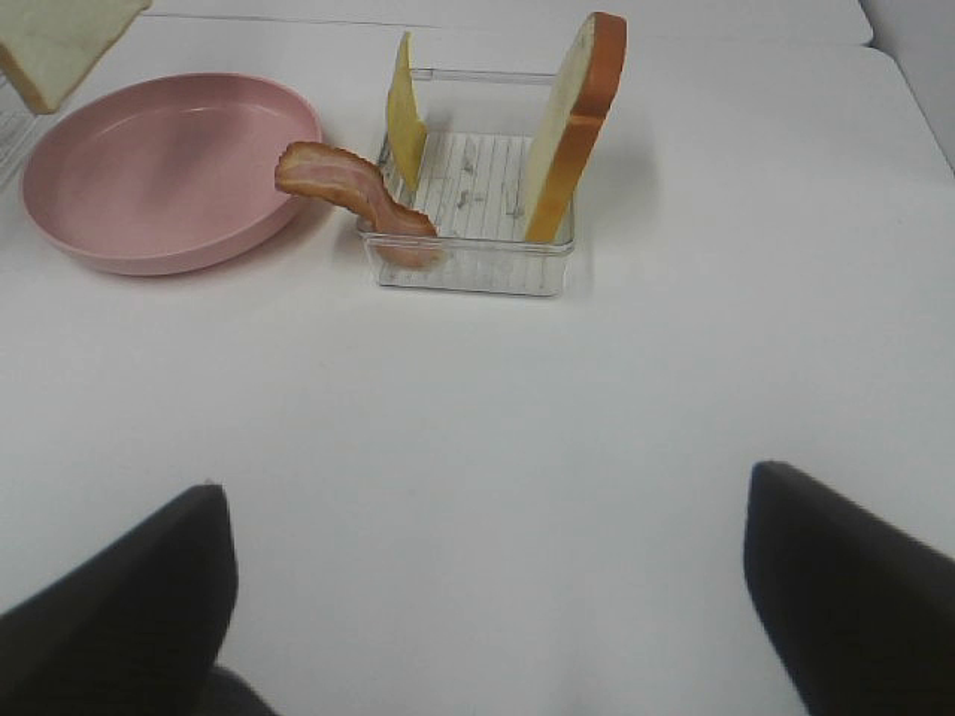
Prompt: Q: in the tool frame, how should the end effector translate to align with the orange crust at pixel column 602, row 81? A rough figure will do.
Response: Right 7 cm and up 5 cm

